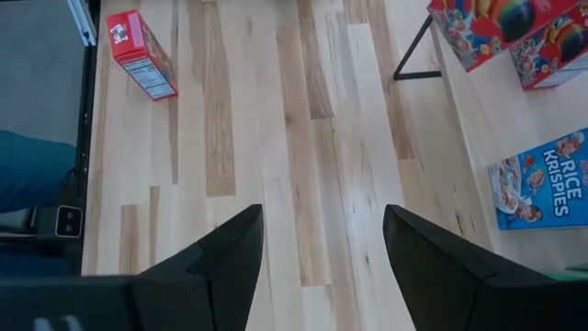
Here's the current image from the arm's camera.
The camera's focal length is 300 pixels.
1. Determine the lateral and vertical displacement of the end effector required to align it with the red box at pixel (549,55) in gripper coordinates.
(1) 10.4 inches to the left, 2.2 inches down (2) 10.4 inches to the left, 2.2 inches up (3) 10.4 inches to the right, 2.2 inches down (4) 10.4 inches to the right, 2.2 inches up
4
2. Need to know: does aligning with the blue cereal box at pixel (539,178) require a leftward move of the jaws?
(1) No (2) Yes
1
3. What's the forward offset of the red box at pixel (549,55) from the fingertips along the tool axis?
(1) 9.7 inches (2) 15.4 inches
1
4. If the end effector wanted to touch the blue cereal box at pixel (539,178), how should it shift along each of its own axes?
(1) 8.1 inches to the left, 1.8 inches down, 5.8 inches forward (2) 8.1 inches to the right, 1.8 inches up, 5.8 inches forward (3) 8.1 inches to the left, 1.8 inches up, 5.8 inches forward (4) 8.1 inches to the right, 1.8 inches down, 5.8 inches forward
4
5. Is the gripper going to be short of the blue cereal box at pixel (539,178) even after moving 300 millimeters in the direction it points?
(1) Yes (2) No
2
